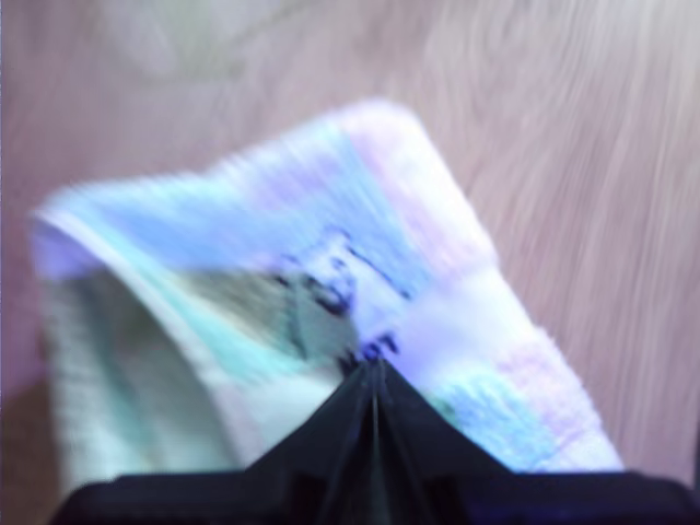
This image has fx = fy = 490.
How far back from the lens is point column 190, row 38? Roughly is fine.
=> Close to 19 centimetres.
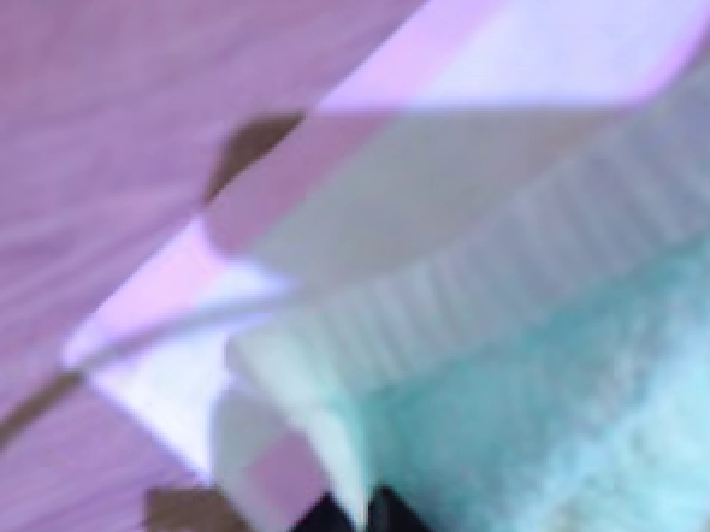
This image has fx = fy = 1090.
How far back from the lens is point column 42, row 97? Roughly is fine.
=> Close to 21 centimetres.
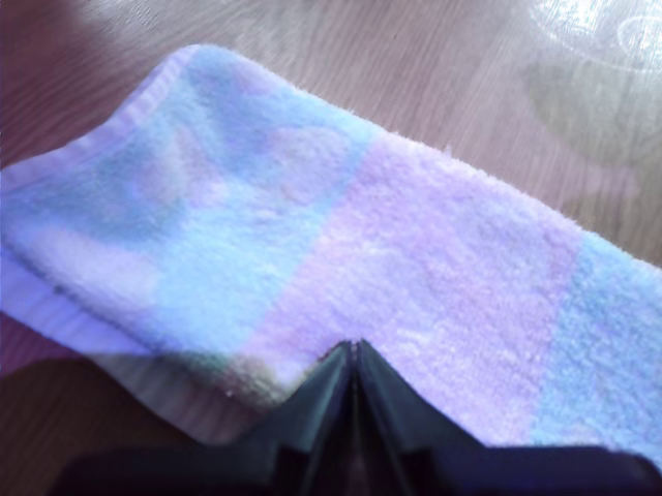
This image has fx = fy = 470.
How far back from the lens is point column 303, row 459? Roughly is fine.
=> Close to 7 centimetres.
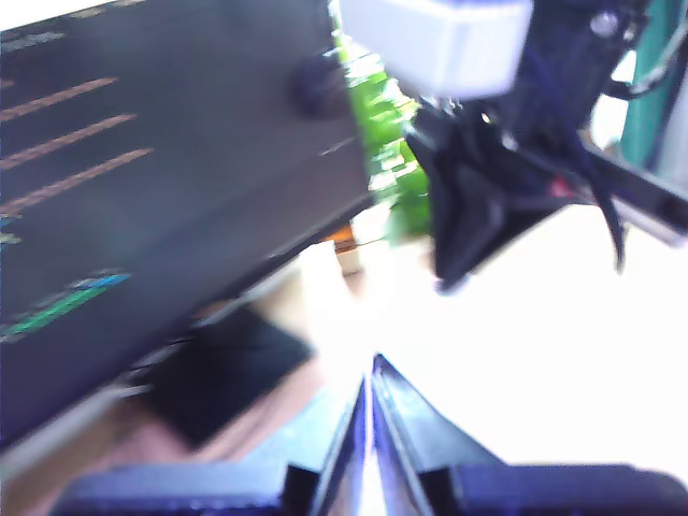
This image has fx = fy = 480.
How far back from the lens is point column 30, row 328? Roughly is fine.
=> Close to 41 centimetres.
